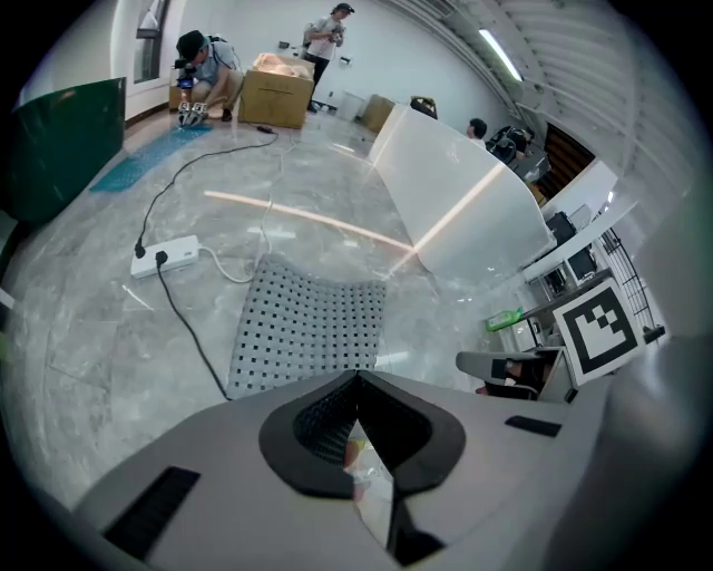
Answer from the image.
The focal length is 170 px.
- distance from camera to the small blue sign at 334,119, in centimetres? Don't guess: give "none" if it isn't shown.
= none
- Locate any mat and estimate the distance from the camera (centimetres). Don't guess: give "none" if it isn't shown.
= 306,330, 43.3 cm
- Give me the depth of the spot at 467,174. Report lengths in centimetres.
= 57.2
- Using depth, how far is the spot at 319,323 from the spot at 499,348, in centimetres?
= 111.2
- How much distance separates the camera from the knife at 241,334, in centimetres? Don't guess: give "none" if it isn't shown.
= none
